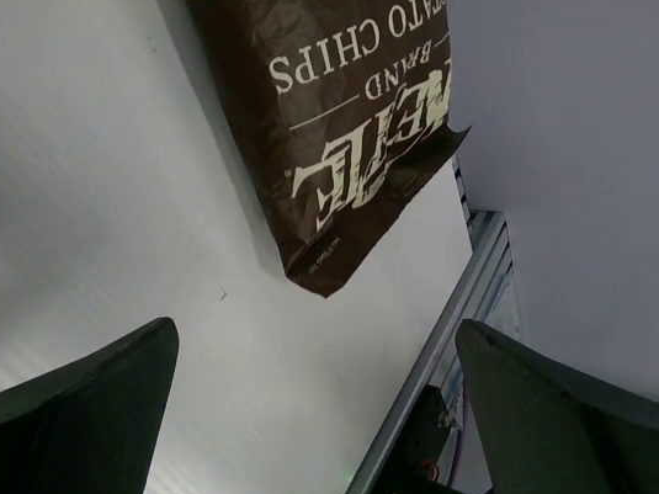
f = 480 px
distance camera the surface at (267,386)
Tell me briefly. -> Estimated at 24.9 cm.
Between the surface at (620,270) and the surface at (243,365), how far is it? Tell me briefly. -> ~42.8 cm
How far does the camera sit from the surface at (182,380)? Answer in a sentence. -> It's about 20.5 cm away.
Who's closer to the camera, the surface at (243,365) or the surface at (551,260)? Tell me briefly. -> The surface at (243,365).
Can you tell how far the surface at (44,402) is from the camera? Tell me briefly. -> 8.0 cm or so.
What's the depth of the surface at (620,270) in this frame? Answer in a sentence. -> That's 49.0 cm.
Are the camera and the surface at (451,243) separated by more than 60 cm? -> No
